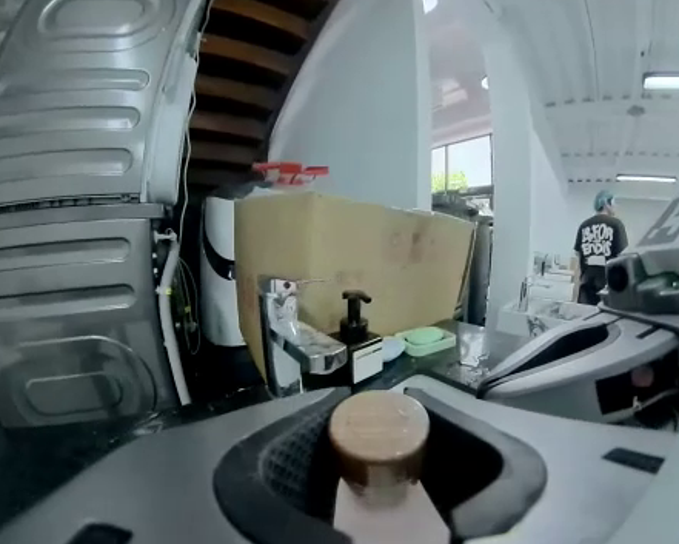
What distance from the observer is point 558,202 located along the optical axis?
3.268m

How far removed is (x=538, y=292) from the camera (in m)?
0.902

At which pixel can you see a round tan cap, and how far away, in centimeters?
(379, 430), 6.8 centimeters

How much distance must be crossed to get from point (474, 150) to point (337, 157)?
3.492 metres

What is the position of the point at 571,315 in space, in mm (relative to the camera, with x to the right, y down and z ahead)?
(1176, 223, 829)

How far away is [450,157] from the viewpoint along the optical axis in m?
3.739

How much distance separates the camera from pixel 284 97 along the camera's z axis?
150.9cm

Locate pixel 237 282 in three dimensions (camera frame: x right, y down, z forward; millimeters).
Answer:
(-322, 33, 724)

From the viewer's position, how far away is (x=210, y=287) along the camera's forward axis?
1144mm

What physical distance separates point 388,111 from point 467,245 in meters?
0.711

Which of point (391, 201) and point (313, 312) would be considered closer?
point (313, 312)

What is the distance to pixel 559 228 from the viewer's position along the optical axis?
131.79 inches

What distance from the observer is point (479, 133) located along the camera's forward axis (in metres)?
3.065

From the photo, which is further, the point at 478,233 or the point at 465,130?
the point at 465,130

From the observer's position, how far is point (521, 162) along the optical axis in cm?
109.5

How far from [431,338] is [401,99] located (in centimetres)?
95.7

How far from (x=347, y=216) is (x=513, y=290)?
4.528 ft

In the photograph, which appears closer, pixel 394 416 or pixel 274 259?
pixel 394 416
